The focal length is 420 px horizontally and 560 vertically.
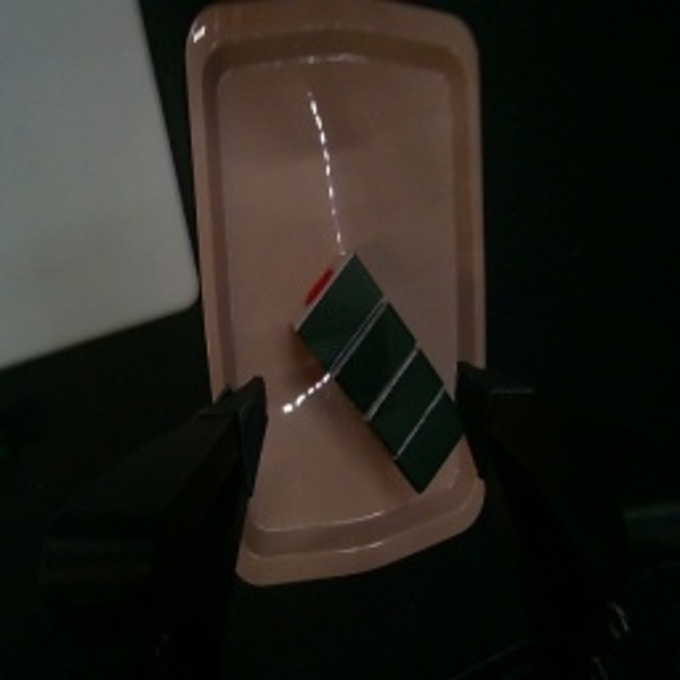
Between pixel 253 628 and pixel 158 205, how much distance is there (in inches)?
7.10

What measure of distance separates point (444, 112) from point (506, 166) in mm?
45

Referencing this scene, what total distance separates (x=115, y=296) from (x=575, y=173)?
0.260 meters

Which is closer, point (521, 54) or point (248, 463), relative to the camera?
point (248, 463)

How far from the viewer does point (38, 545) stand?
0.672 feet

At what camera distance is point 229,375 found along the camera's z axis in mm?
215

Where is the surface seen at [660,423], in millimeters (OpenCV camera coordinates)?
(215, 42, 278)

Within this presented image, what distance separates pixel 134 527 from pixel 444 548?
22.4 centimetres

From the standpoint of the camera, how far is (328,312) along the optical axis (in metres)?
0.191

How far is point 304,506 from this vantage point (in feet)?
0.772

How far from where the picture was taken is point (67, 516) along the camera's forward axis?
0.073 meters

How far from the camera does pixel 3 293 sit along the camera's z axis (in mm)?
192

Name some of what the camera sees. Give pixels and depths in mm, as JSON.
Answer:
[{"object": "pink plate", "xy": [320, 163], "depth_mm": 216}, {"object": "dark green sushi roll", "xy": [386, 370], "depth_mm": 198}]

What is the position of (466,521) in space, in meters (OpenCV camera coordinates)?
(0.073, 0.080, 0.245)

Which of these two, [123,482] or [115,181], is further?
[115,181]

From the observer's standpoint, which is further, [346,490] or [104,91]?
[346,490]

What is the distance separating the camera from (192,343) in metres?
0.213

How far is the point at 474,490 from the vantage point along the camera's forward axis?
0.245 m
